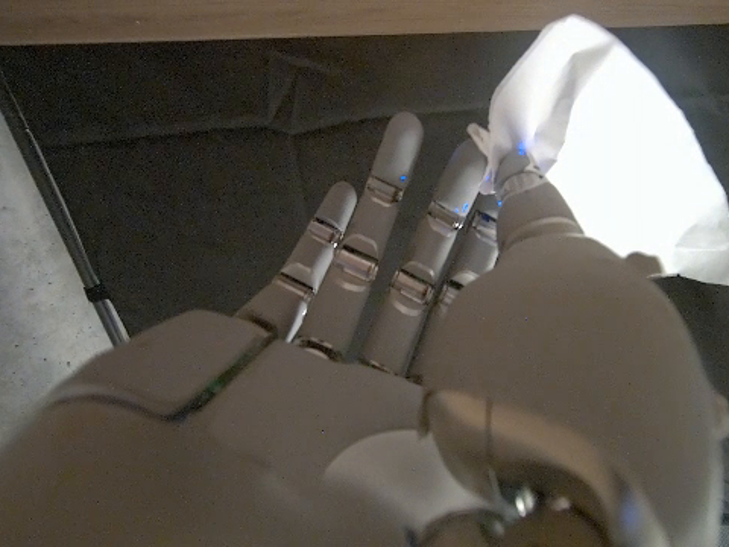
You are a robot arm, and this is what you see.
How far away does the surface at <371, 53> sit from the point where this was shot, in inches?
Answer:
17.8 inches.
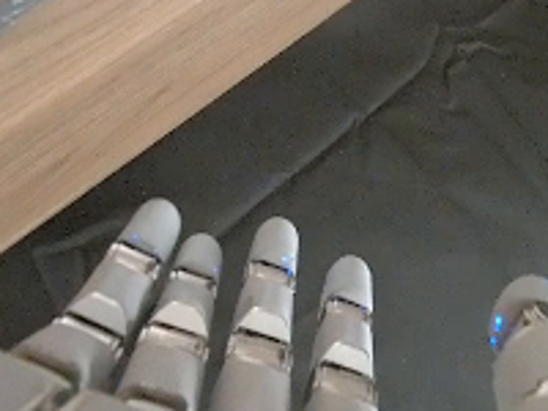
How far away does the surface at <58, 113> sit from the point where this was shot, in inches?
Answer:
14.0 inches.
